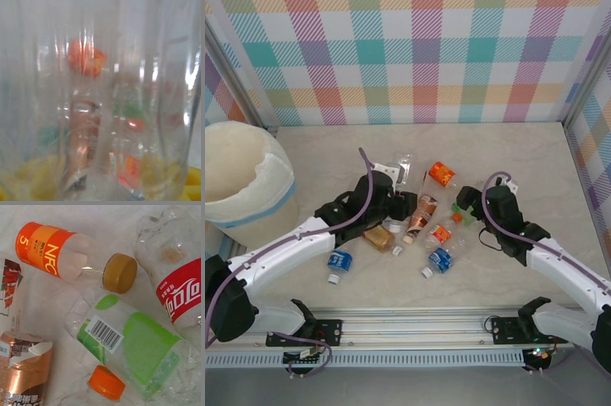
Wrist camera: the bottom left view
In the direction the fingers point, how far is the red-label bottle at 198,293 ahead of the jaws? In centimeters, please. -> About 8.2cm
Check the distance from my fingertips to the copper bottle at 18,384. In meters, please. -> About 0.169m
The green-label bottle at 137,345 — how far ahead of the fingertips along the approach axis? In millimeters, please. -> About 76mm
